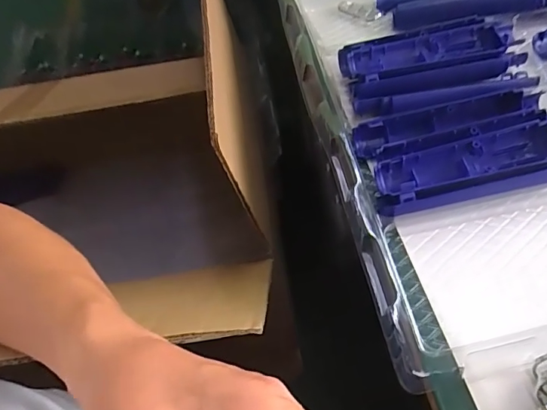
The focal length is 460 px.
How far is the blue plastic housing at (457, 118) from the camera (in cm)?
39.7
